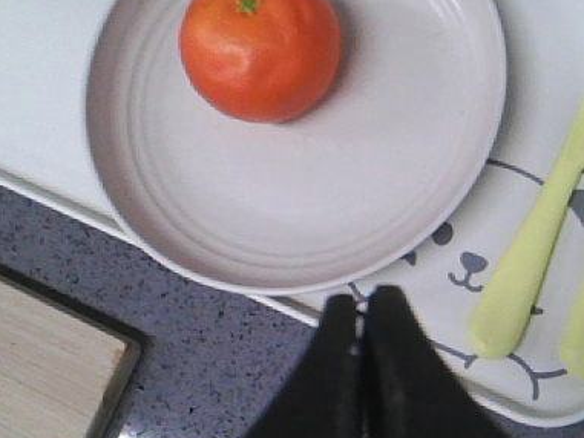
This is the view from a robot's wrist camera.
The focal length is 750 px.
Prompt: Give me the depth of the off-white plate at pixel (380, 161).
[A] 346 millimetres [B] 538 millimetres
Response: [A] 346 millimetres

Prompt: If I'm looking through this camera, how far away is the yellow-green knife at pixel (564, 183)?
[A] 75 millimetres [B] 154 millimetres [C] 36 millimetres [D] 319 millimetres
Response: [D] 319 millimetres

Prompt: Quick one: depth of point (498, 126)?
[A] 215 millimetres [B] 140 millimetres [C] 329 millimetres
Response: [C] 329 millimetres

Prompt: Could you figure out which of the orange at pixel (259, 42) and point (78, 149) is farther away?
[A] the orange at pixel (259, 42) [B] point (78, 149)
Response: [B] point (78, 149)

